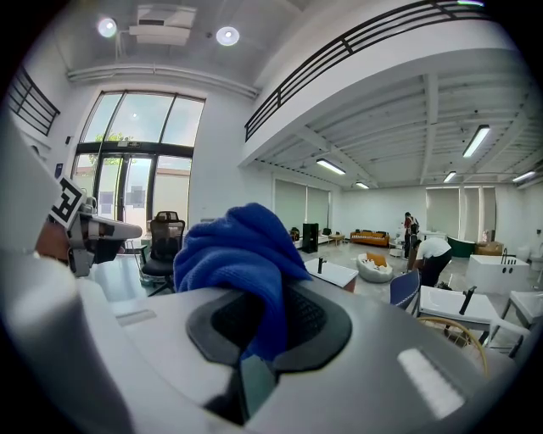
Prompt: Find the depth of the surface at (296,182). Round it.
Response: Close to 442 centimetres.

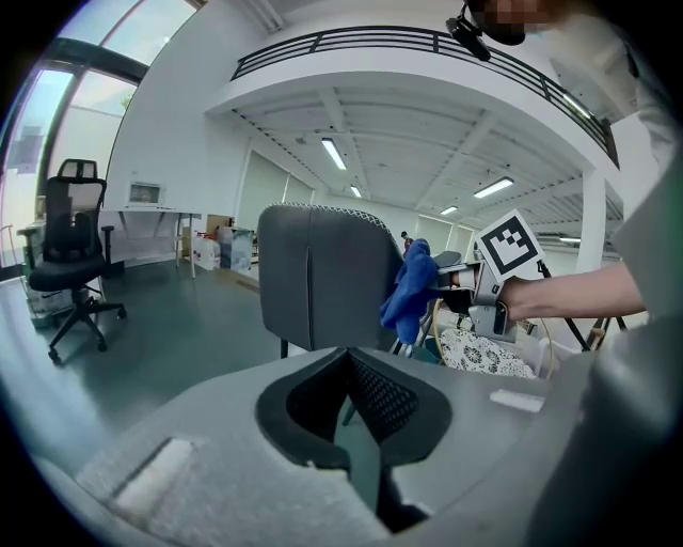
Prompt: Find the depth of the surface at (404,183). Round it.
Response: Close to 394 centimetres.

